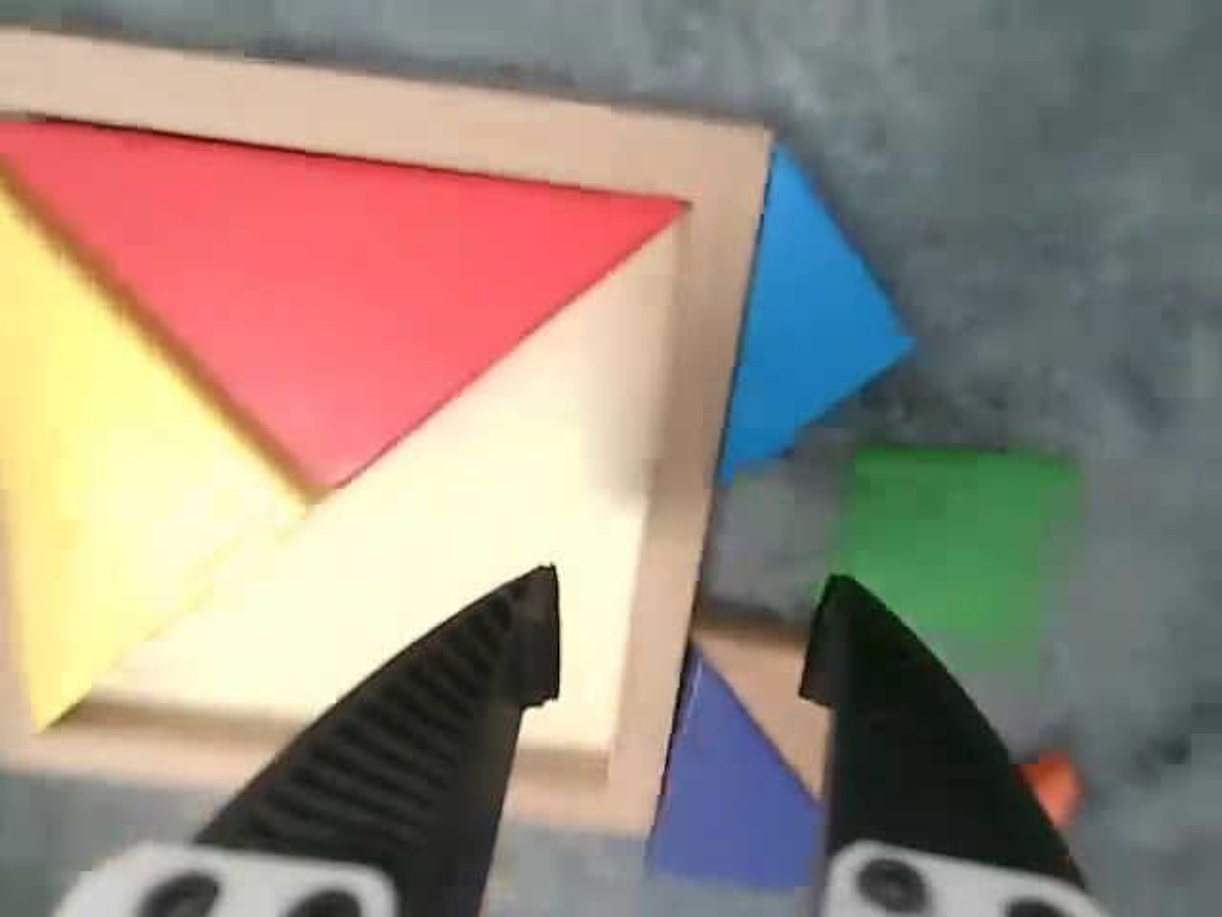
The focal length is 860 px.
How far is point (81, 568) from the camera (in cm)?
13.9
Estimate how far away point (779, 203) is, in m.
0.117
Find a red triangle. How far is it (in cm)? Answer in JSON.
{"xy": [340, 291], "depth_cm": 12.0}
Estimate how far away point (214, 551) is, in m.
0.136
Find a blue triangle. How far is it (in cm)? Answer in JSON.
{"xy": [821, 329], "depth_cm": 12.3}
